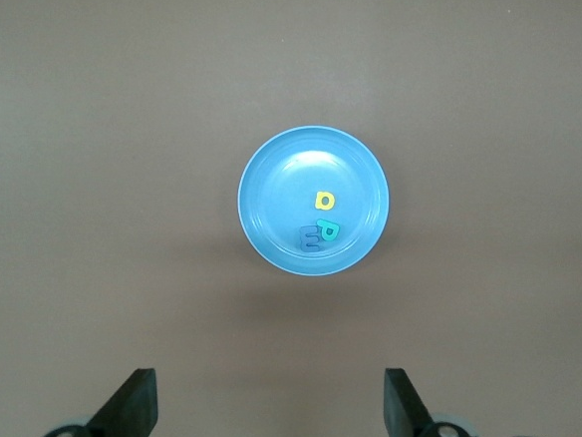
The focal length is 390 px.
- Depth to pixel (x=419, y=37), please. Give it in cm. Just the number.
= 49.3
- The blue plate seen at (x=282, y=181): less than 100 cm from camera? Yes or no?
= Yes.
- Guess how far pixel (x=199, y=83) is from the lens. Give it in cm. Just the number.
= 51.1
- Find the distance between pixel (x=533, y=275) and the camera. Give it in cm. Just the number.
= 53.5
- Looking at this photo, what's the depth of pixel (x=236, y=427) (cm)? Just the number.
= 58.6
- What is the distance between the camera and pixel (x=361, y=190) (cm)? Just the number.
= 51.9
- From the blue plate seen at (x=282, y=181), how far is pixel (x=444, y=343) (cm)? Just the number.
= 33.3
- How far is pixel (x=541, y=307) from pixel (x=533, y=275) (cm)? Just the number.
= 5.0
